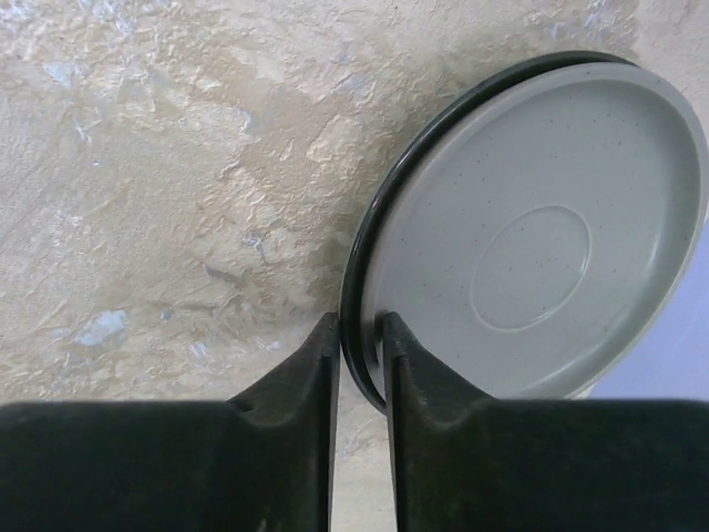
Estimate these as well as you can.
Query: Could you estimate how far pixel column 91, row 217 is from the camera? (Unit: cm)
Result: About 11.5 cm.
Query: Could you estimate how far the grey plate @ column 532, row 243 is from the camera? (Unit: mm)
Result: Estimated at 168 mm.
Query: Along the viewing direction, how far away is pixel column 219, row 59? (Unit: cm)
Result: I'd say 11.0 cm.
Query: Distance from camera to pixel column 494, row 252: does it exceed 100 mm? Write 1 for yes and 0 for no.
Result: 1
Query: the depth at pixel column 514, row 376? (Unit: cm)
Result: Maybe 19.5 cm.
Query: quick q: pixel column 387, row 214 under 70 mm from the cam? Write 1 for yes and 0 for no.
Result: 0
